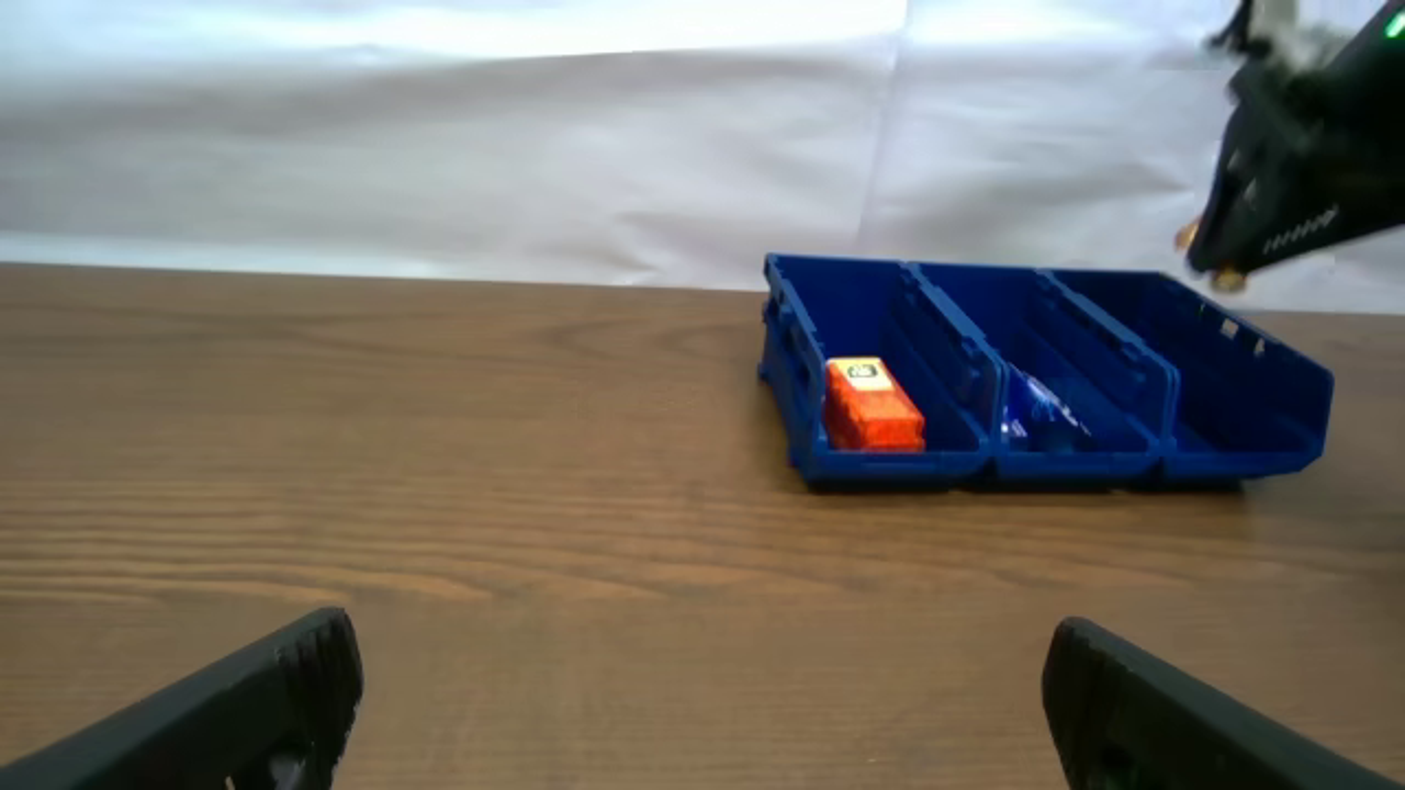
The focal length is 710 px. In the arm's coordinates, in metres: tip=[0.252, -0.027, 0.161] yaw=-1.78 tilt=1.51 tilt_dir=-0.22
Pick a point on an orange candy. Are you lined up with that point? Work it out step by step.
Orange candy: at (870, 413)
Where the gripper would land if lowered vertically: below the image
Offset right in the image ≈ 0.095 m
Offset up in the image ≈ 0.272 m
Image right, in the arm's axes = (cos(yaw), sin(yaw)) = (cos(-1.78), sin(-1.78)) = (-0.208, -0.978)
Image up, in the arm's axes = (-sin(yaw), cos(yaw)) = (0.978, -0.208)
Move = offset right × image right + offset up × image up = 0.095 × (-0.208, -0.978) + 0.272 × (0.978, -0.208) = (0.246, -0.149) m
Target = tip + move = (0.252, -0.027) + (0.246, -0.149) = (0.498, -0.176) m
Length of the move = √(0.246² + (-0.149)²) = 0.288 m
Lined up (within 0.02 m)? 0.288 ≥ 0.02, so no
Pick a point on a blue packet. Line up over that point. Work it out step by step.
Blue packet: at (1041, 429)
Where the gripper would land if lowered vertically: below the image
Offset right in the image ≈ 0.205 m
Offset up in the image ≈ 0.301 m
Image right, in the arm's axes = (cos(yaw), sin(yaw)) = (cos(-1.78), sin(-1.78)) = (-0.208, -0.978)
Image up, in the arm's axes = (-sin(yaw), cos(yaw)) = (0.978, -0.208)
Move = offset right × image right + offset up × image up = 0.205 × (-0.208, -0.978) + 0.301 × (0.978, -0.208) = (0.252, -0.263) m
Target = tip + move = (0.252, -0.027) + (0.252, -0.263) = (0.504, -0.290) m
Length of the move = √(0.252² + (-0.263)²) = 0.364 m
Lined up already (within 0.02 m)? 0.364 ≥ 0.02, so no
